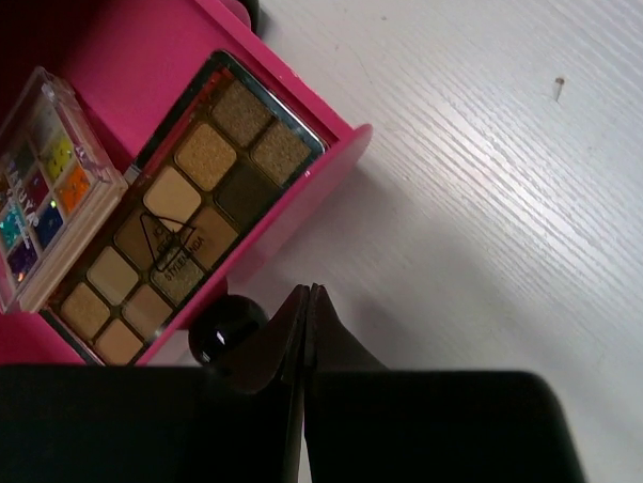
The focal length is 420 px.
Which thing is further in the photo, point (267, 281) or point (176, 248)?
point (267, 281)

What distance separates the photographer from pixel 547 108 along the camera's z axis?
0.19m

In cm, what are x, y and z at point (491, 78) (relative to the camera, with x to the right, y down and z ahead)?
(7.9, -7.6, 19.3)

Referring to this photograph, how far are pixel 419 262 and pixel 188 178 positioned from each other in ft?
0.38

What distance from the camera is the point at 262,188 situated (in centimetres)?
14.3

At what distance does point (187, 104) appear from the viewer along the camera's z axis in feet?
0.48

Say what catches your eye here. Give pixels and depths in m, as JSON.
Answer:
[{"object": "square palette", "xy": [40, 189], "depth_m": 0.165}, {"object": "pink drawer", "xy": [341, 157], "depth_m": 0.129}, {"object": "brown palette", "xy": [184, 220], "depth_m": 0.154}]

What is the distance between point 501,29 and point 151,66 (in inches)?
6.07

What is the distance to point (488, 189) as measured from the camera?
7.71 inches

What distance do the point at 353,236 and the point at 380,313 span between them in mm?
42

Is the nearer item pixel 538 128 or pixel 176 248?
pixel 176 248

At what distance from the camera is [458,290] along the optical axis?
0.20 m

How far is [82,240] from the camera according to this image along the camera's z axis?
0.509 feet

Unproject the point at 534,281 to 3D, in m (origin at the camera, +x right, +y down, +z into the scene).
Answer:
(0.099, 0.019, 0.191)

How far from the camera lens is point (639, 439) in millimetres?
180

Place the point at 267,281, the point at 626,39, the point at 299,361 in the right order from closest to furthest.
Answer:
the point at 299,361, the point at 626,39, the point at 267,281

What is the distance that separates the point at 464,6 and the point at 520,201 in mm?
95

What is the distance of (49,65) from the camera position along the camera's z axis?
0.17 m
